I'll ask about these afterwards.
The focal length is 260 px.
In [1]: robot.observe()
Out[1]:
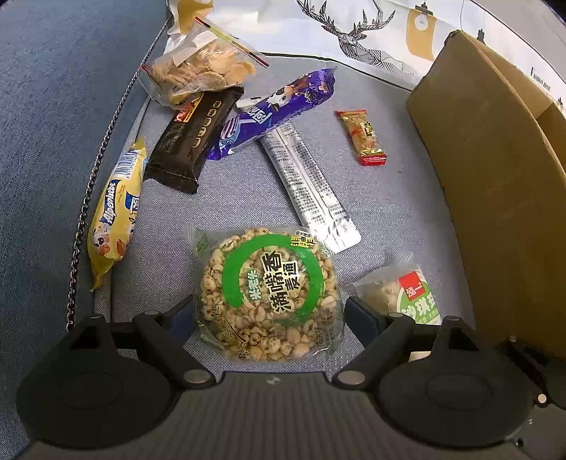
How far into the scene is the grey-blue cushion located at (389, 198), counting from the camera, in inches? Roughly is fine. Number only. 8
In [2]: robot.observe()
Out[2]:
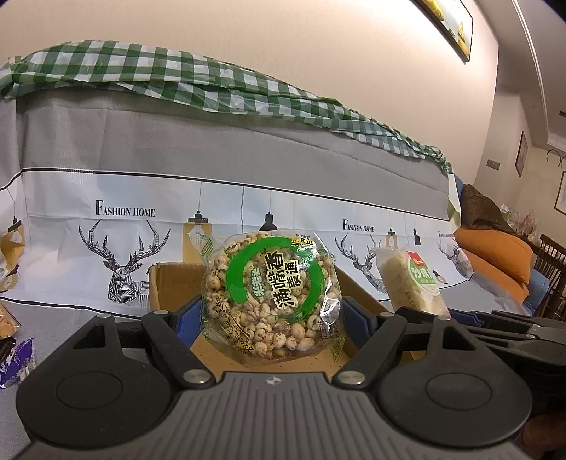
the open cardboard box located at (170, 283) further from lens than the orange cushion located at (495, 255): nope
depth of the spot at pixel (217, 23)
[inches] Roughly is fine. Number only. 21
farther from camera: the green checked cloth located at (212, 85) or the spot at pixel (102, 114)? green checked cloth located at (212, 85)
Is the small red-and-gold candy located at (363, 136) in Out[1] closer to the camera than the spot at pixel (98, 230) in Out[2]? yep
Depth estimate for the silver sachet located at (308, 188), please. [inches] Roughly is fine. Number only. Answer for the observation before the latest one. 8
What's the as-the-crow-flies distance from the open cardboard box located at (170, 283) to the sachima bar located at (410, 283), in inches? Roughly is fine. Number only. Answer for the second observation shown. 10
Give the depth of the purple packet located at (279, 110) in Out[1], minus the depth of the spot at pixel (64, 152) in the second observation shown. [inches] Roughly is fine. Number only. -7
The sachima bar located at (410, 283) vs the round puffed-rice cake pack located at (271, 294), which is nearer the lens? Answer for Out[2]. round puffed-rice cake pack
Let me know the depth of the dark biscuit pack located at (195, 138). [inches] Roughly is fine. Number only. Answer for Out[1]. 8
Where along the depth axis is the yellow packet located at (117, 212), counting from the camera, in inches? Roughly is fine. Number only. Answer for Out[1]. 6
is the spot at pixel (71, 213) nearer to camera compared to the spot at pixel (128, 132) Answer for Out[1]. yep
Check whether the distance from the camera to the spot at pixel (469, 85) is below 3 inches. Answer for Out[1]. nope
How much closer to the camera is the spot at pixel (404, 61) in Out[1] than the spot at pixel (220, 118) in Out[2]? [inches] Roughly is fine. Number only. 8
